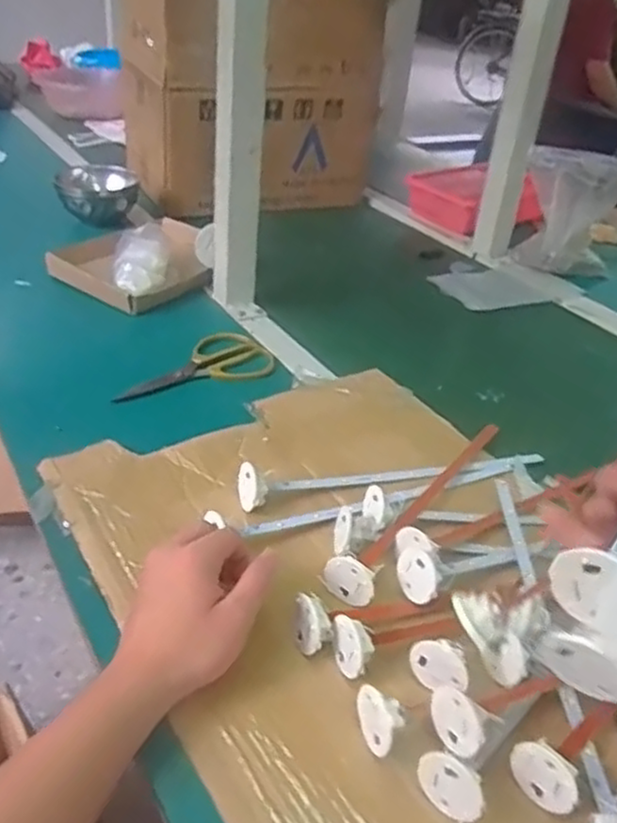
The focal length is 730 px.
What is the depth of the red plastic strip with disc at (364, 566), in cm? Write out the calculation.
Edges: (486, 426), (350, 606)
Real size ≈ 18.8 cm
Apparent size = √((486 − 350)² + (606 − 426)²) = 226 px
Depth = focal length × real size ÷ apparent size = 730 × 18.8 ÷ 226 = 60.7 cm
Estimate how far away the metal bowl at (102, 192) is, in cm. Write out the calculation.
Edges: (55, 188), (139, 188)
Real size ≈ 12.6 cm
Apparent size = 139 − 55 = 84 px
Depth = focal length × real size ÷ apparent size = 730 × 12.6 ÷ 84 = 109.5 cm
